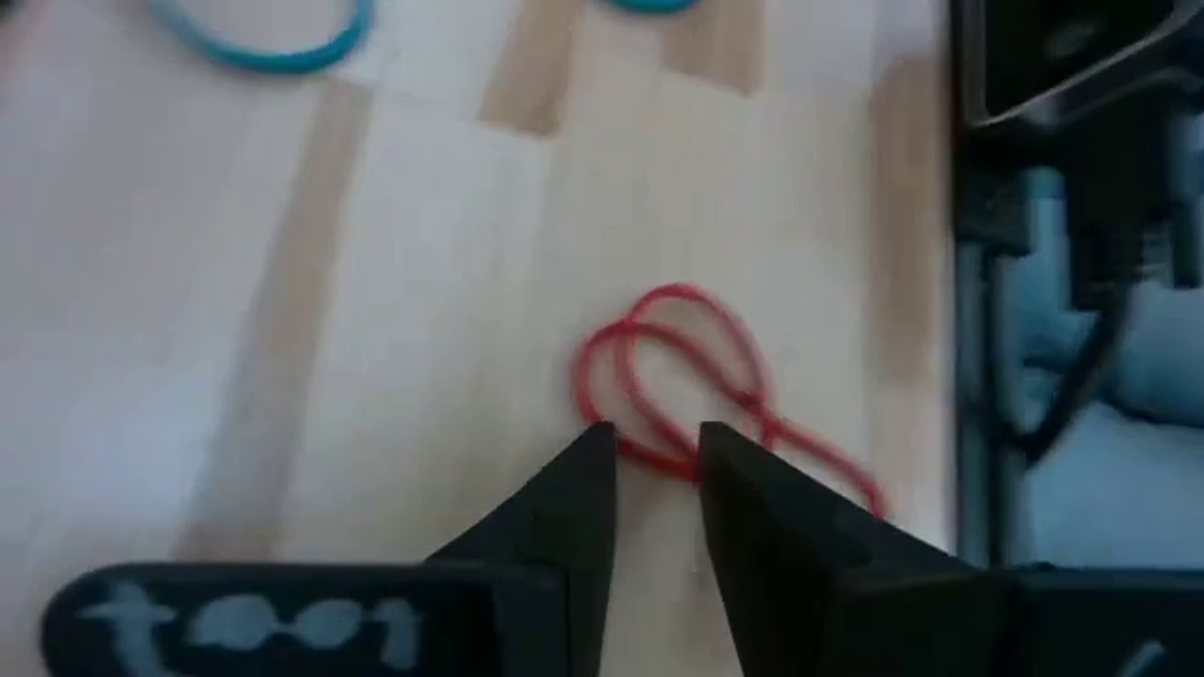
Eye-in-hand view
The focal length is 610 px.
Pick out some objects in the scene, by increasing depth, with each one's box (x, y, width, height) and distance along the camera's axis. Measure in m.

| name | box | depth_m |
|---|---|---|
| teal rubber band | [149, 0, 225, 75] | 0.113 |
| red string | [572, 284, 314, 233] | 0.116 |

